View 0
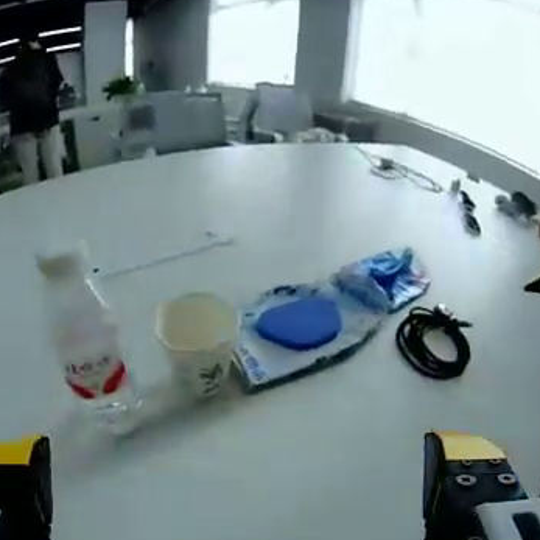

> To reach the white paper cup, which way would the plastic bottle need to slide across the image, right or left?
Right.
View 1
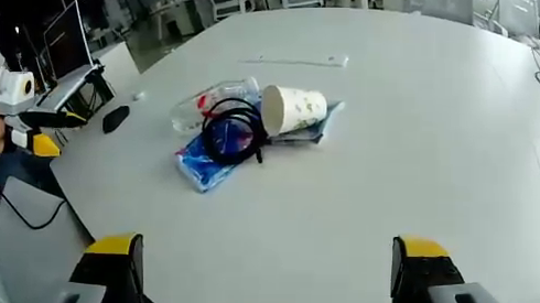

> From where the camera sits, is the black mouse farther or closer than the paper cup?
Farther.
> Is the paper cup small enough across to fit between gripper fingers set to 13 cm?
Yep.
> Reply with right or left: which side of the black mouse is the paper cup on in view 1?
Right.
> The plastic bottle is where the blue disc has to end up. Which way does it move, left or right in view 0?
Left.
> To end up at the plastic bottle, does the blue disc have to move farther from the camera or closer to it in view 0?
Closer.
